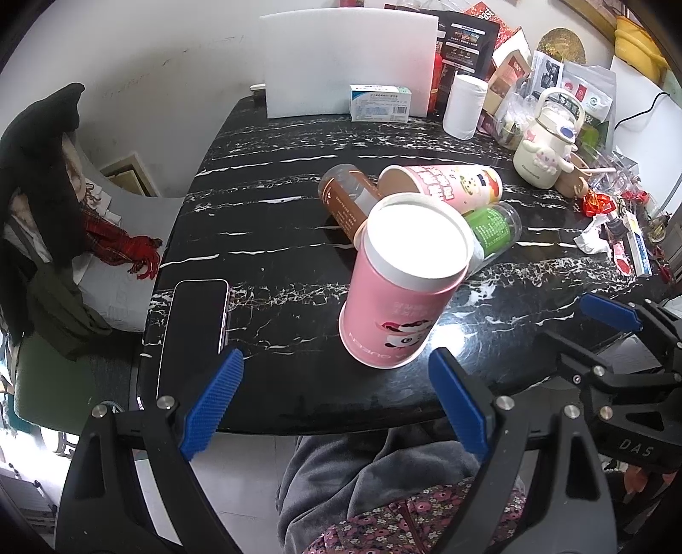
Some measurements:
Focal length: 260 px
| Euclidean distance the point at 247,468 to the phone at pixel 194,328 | 87.3 cm |
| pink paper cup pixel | 401,281 |
